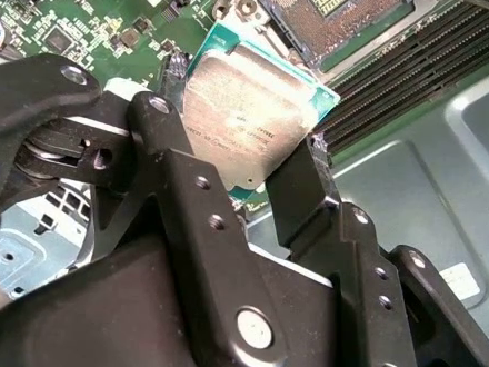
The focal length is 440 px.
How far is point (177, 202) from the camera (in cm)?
8.6
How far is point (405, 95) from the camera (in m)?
0.24
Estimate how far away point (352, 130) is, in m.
0.26
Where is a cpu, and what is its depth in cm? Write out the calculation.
Position in the image: (249, 117)
Endpoints: (194, 58), (291, 150)
Apparent size = √((291 − 194)² + (150 − 58)²) = 134 px
Actual size ≈ 4.5 cm
Depth = focal length × actual size ÷ apparent size = 440 × 4.5 ÷ 134 = 14.8 cm
